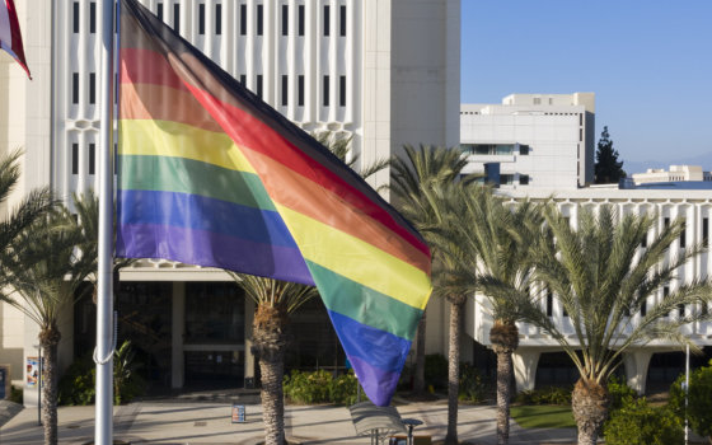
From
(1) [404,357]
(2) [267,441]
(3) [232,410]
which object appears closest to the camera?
(1) [404,357]

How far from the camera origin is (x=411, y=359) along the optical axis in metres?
39.0

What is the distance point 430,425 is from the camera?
32.0 metres

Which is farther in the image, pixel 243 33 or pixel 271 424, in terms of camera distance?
pixel 243 33

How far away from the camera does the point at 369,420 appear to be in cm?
2426

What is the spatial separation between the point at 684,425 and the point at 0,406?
799 inches

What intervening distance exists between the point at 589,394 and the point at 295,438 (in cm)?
1309

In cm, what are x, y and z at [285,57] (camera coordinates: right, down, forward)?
(-298, -694, 3769)

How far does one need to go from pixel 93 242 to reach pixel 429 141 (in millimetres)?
19986

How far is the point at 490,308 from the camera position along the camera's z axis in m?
34.5

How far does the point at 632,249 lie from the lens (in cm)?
1907

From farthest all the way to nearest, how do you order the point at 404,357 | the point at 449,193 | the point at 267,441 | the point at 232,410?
the point at 232,410, the point at 449,193, the point at 267,441, the point at 404,357

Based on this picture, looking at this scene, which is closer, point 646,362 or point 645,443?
point 645,443

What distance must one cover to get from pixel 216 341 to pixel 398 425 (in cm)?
1771

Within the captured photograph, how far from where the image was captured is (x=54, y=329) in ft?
79.2

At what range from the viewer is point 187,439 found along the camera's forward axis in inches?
1162

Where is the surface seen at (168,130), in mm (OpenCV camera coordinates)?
(-1960, -964, 9295)

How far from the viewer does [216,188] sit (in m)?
9.46

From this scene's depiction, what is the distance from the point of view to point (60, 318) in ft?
121

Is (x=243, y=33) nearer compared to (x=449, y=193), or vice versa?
(x=449, y=193)

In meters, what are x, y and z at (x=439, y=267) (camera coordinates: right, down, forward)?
(3.24, 1.76, 35.23)

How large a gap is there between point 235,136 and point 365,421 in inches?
634

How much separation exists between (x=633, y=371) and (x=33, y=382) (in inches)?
936
